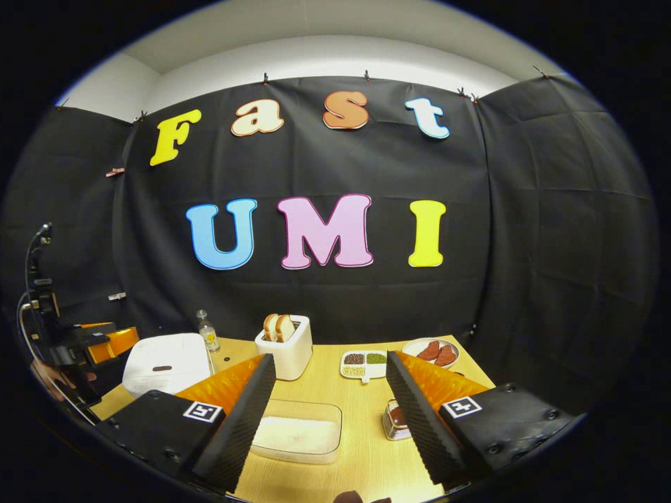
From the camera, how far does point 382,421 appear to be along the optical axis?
0.376 m

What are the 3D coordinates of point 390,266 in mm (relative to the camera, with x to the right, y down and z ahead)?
(220, 68, 880)

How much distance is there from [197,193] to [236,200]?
0.189m

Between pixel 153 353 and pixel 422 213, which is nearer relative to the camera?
pixel 153 353

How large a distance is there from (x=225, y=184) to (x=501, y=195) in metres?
1.234

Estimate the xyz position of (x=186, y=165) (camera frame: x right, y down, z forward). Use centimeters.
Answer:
(-64.4, -43.5, 75.0)

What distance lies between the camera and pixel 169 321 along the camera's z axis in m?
0.825

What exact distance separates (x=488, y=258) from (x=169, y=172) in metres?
1.560

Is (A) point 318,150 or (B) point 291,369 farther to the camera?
(A) point 318,150

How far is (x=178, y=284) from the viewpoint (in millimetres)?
801

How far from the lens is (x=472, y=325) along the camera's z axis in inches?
37.17

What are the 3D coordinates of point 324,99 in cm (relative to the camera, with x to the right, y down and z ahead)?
(-3.9, -77.2, 78.4)

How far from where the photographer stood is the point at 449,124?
2.714ft

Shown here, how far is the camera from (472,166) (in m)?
0.858

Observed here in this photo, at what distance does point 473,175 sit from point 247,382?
3.789 feet

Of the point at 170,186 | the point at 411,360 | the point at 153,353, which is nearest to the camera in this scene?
the point at 411,360

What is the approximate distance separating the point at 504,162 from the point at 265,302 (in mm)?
1327

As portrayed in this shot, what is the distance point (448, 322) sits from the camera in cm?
92.9

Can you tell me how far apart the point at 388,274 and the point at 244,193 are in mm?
681

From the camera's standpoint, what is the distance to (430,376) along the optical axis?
9.5cm

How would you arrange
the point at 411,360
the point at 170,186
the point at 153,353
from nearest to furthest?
the point at 411,360, the point at 153,353, the point at 170,186

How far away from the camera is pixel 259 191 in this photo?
2.666 ft

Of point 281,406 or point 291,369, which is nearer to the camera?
point 281,406
